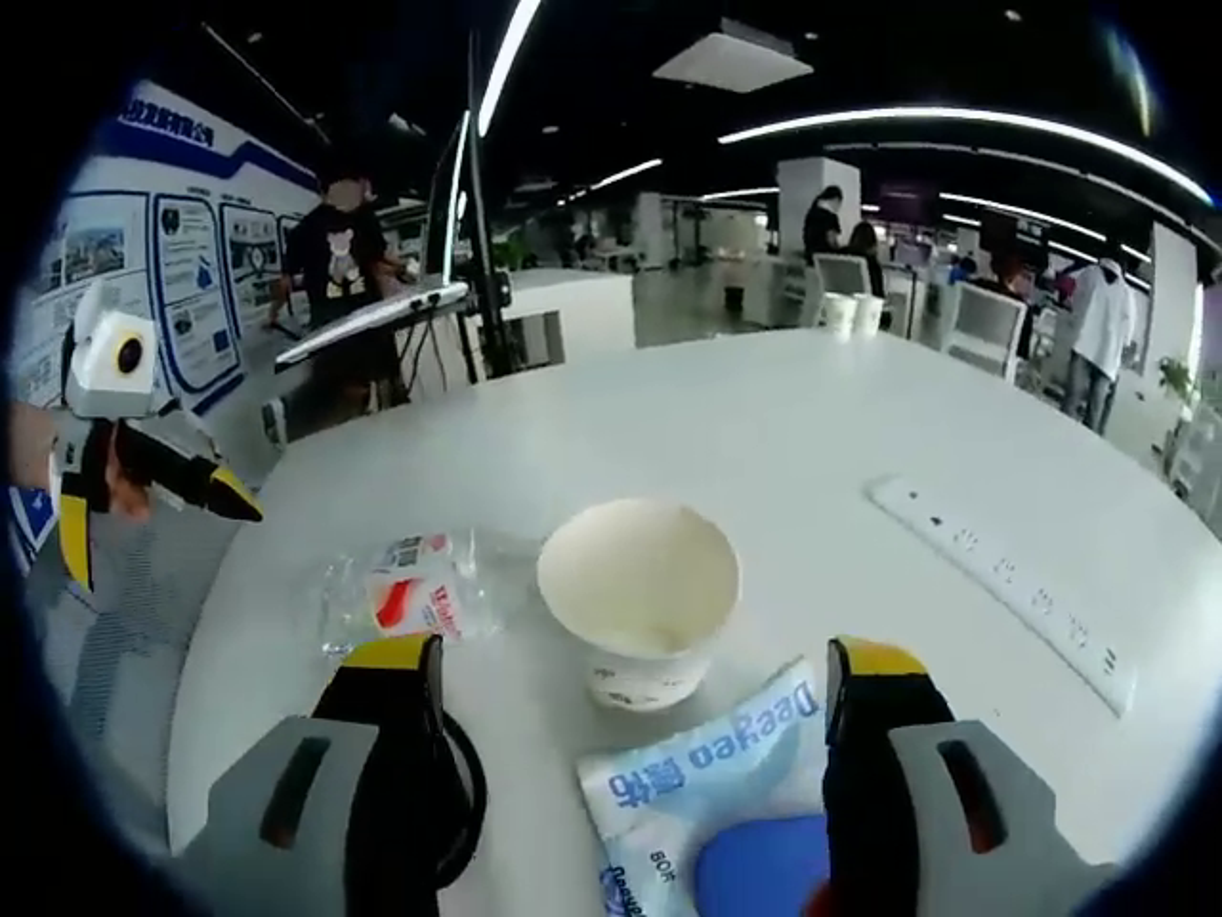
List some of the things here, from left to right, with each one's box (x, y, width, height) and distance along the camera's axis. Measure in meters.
clear plastic wrapper: [319, 529, 221, 128], 0.166 m
computer monitor: [420, 117, 48, 166], 0.452 m
white chair: [800, 254, 71, 73], 2.146 m
computer monitor: [813, 254, 58, 40], 2.124 m
white paper cup: [821, 292, 36, 46], 0.674 m
white paper cup: [853, 294, 31, 42], 0.701 m
computer monitor: [876, 180, 62, 45], 1.966 m
computer monitor: [894, 239, 38, 30], 2.232 m

